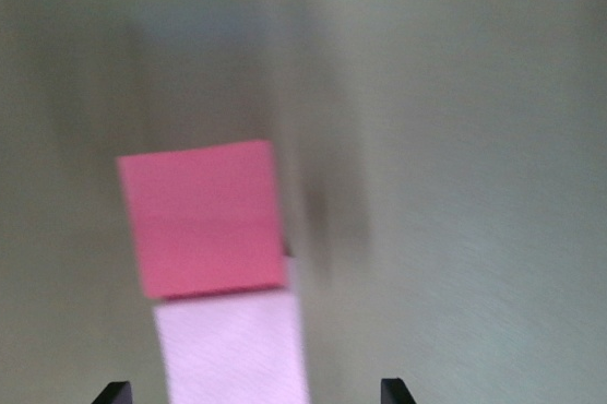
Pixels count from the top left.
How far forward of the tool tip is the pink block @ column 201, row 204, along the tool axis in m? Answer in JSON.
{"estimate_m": 0.014}

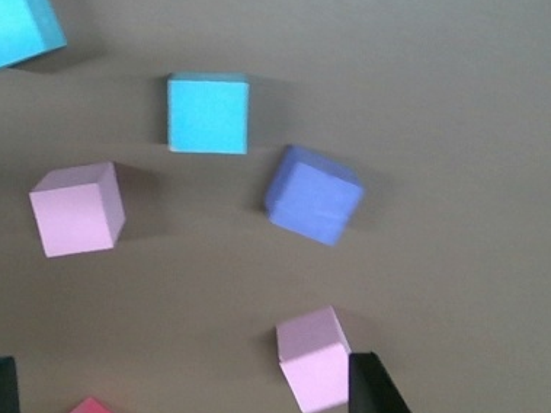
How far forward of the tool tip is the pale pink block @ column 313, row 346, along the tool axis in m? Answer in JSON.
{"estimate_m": 0.329}

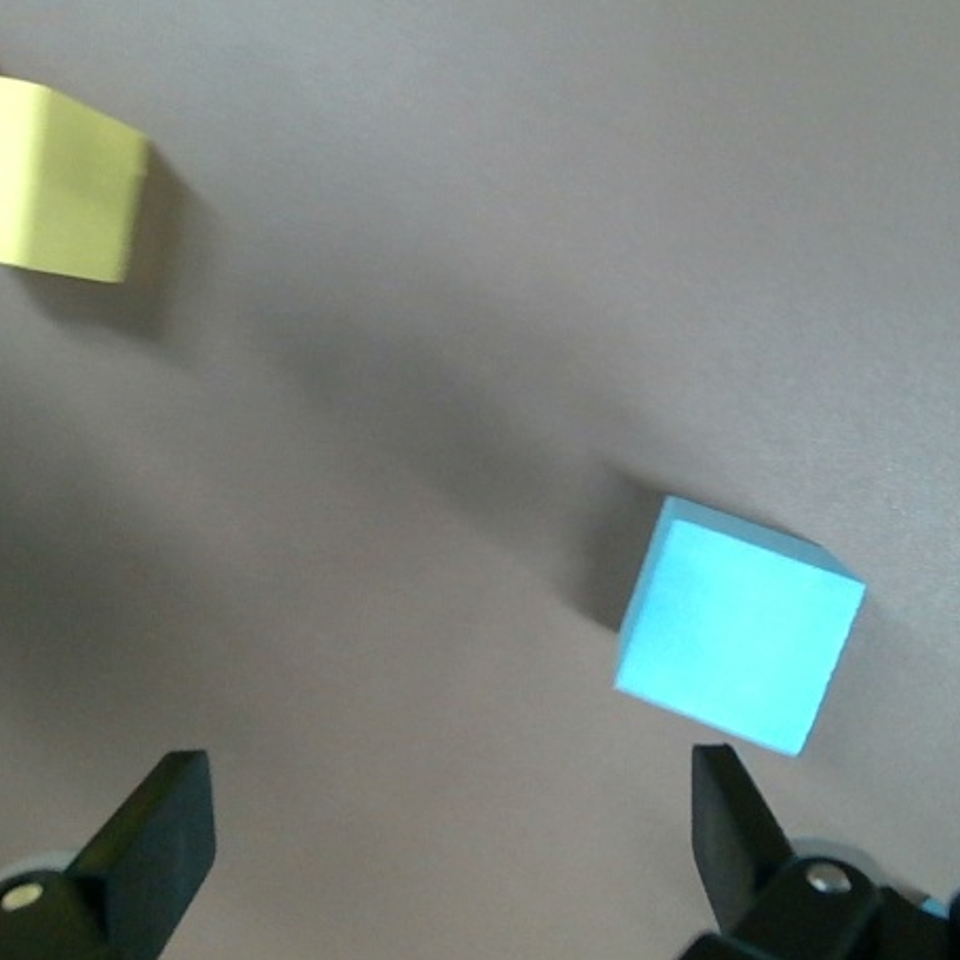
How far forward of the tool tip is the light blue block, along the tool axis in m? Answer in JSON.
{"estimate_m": 0.089}

